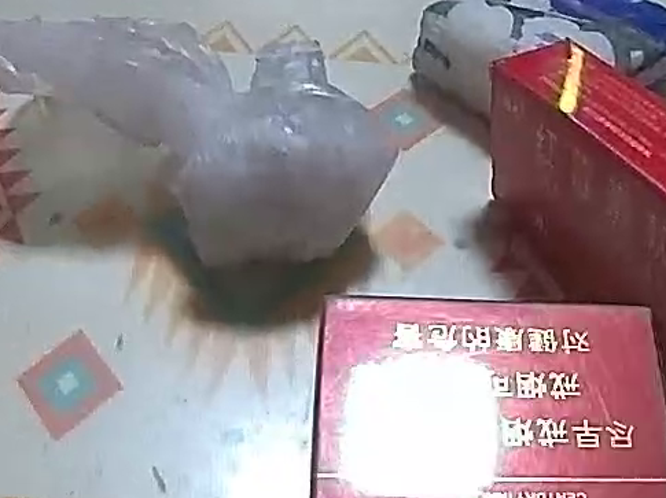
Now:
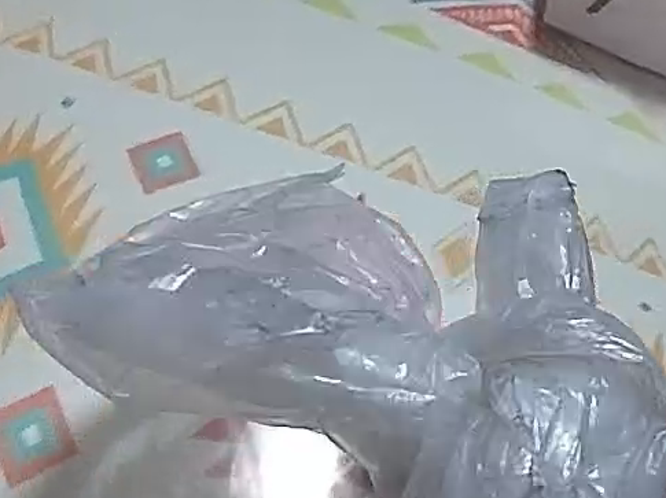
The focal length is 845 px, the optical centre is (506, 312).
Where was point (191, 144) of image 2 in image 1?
out of view
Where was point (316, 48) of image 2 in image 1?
out of view
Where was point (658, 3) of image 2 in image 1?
out of view
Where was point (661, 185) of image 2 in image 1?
out of view
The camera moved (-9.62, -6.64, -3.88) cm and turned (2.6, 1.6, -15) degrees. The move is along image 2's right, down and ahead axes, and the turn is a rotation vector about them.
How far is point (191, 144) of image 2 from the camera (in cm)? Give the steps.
Match in image 1: out of view, so can't triangulate
Depth by eye ≈ 22.6 cm
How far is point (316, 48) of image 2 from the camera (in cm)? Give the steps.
Match in image 1: out of view, so can't triangulate
Depth by eye ≈ 27.2 cm
